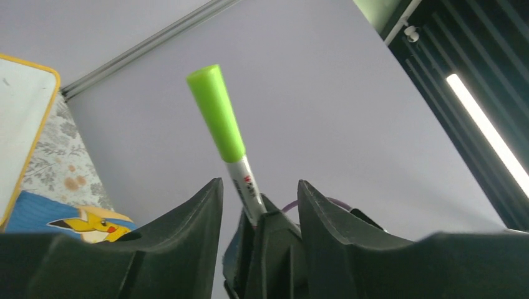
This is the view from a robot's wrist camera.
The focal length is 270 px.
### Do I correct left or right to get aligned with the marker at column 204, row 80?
Left

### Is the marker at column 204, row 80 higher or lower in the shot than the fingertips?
Higher

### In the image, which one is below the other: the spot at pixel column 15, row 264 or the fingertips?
The spot at pixel column 15, row 264

